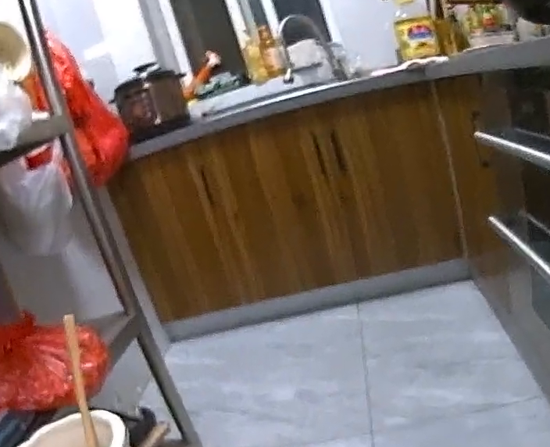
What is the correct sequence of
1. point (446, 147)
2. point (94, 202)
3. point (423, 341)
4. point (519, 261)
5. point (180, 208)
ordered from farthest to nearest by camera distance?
point (180, 208)
point (446, 147)
point (423, 341)
point (519, 261)
point (94, 202)

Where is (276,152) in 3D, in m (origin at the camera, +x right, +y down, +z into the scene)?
(0.004, -0.243, 1.631)

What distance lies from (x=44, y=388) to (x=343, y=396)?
851 millimetres

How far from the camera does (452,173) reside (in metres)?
1.576

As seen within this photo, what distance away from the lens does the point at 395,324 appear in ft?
4.997

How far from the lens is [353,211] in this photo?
1654 millimetres

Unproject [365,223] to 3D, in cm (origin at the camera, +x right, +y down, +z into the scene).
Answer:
(31.2, -0.6, 166.0)

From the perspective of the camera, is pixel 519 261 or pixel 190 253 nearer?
pixel 519 261

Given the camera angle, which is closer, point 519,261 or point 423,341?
point 519,261

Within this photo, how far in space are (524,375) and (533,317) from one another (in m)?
0.204

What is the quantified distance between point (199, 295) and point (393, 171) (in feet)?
2.785

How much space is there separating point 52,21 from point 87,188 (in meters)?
1.147

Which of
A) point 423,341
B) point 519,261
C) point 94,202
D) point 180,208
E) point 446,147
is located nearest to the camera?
point 94,202

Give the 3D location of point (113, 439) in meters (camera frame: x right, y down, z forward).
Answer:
(-0.081, 0.103, 0.209)

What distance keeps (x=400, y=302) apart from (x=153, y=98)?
117.1cm

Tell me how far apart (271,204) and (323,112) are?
1.202 feet

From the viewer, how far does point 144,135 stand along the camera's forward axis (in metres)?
1.722

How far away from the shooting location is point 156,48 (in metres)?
2.047

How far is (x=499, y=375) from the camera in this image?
1.118 m

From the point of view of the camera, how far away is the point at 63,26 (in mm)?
1698

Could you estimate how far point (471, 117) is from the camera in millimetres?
1159

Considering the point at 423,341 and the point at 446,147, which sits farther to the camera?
the point at 446,147

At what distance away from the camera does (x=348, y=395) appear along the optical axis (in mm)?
1232
